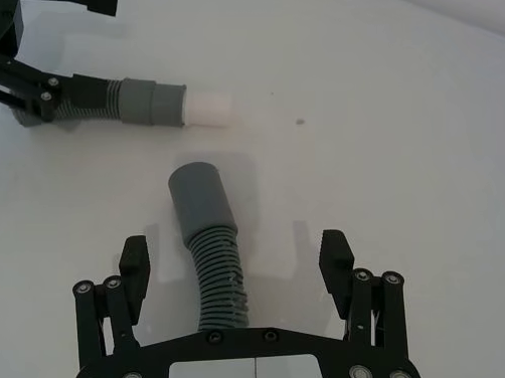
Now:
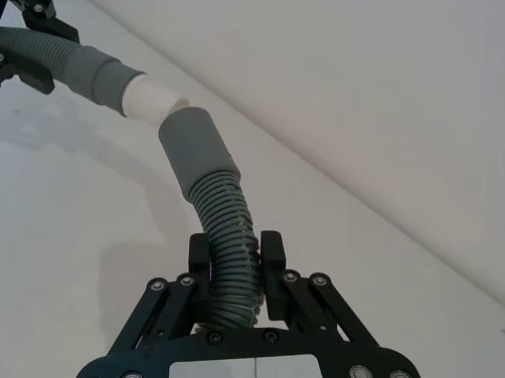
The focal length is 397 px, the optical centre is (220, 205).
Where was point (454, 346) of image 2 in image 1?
out of view
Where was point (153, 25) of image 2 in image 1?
out of view
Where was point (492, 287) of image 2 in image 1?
out of view
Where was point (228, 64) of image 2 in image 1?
out of view
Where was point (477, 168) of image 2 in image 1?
out of view
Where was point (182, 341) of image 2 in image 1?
on the gripper
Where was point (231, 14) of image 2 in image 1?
out of view
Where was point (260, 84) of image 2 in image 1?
out of view
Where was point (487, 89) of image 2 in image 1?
out of view
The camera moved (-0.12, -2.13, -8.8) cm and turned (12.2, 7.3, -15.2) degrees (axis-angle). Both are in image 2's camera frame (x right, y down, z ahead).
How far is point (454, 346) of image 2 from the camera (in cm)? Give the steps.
Match in image 1: out of view, so can't triangulate
Depth ≈ 32.4 cm
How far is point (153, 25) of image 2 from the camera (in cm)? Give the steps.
Match in image 1: out of view, so can't triangulate
Depth ≈ 49.3 cm
